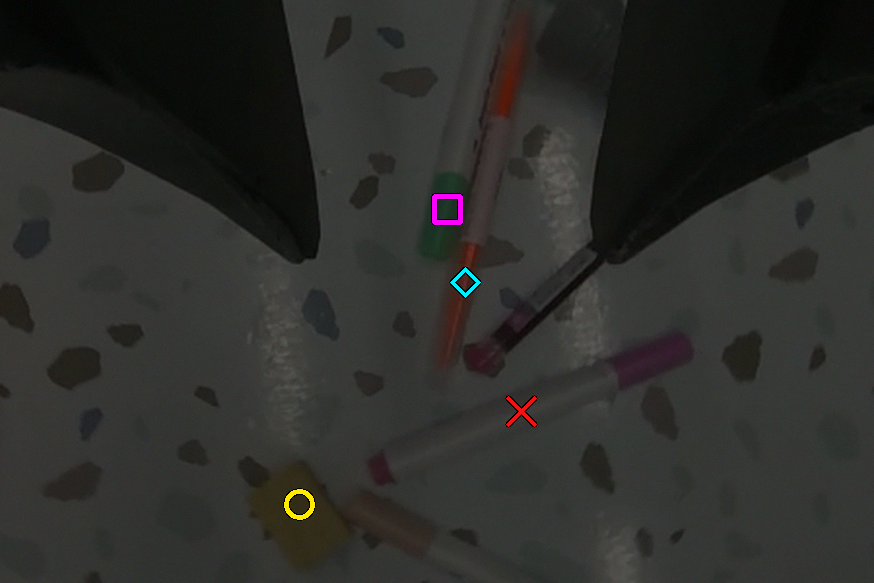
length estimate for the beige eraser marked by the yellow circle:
3.4 cm
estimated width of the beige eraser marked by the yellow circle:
2.3 cm
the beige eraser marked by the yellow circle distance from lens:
25.8 cm
